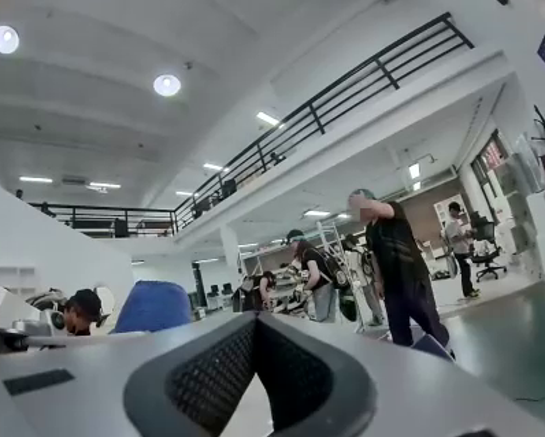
range offset pixel 221,99 behind pixel 102,254 - 1.5 m
pixel 322,163 depth from viewpoint - 3.0 m
pixel 223,25 distance to camera - 3.1 m
estimated depth of pixel 89,255 - 2.9 m
